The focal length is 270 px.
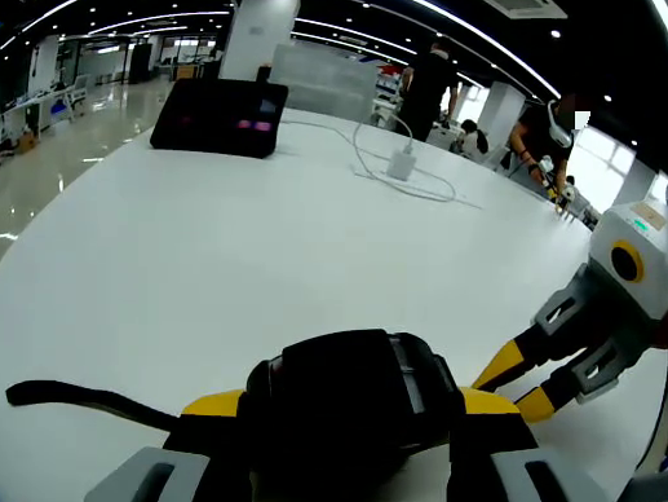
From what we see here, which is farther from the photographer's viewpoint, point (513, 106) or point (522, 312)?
point (513, 106)

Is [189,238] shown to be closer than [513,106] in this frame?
Yes

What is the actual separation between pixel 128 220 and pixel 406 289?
1.000ft

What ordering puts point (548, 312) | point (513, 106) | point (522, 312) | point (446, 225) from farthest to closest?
1. point (513, 106)
2. point (446, 225)
3. point (522, 312)
4. point (548, 312)

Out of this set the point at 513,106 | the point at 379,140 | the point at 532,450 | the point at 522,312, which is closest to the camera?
the point at 532,450

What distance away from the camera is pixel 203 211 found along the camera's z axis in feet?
0.91

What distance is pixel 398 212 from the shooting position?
0.39 m

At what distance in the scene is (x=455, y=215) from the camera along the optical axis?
46.3cm

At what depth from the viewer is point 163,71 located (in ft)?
12.28

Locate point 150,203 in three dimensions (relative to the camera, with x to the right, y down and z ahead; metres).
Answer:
(-0.217, -0.058, 0.268)

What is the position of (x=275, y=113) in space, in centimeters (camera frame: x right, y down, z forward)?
(-10.4, -23.8, 42.5)

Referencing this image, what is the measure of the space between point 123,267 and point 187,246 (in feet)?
0.22

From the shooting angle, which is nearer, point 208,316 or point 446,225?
point 208,316

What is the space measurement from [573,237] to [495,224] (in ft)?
2.12

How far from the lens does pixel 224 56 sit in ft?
11.32

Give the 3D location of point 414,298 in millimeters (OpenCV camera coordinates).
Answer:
(75, 44, 248)

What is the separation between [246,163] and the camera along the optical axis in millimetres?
408

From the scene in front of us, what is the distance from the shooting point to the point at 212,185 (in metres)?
0.33

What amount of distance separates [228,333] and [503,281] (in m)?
0.34

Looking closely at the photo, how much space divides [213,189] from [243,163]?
0.349 ft

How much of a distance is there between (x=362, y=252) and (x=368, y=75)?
1.07m

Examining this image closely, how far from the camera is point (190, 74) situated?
3.94 metres

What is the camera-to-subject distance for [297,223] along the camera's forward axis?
0.992 ft
